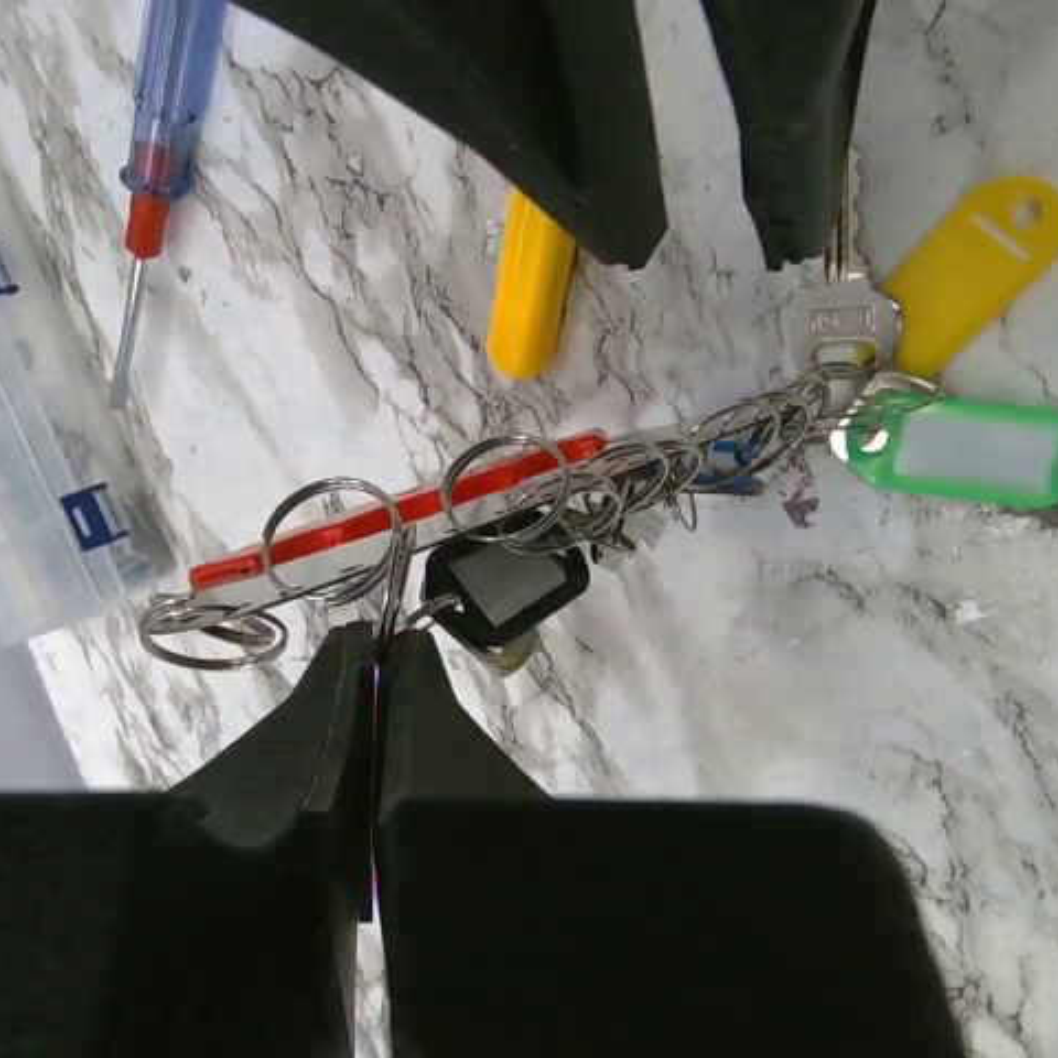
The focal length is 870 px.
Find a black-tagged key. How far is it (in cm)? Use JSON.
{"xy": [508, 589], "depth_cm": 15.2}
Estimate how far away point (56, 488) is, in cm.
38.2
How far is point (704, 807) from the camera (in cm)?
3.4
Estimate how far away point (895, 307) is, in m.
0.19
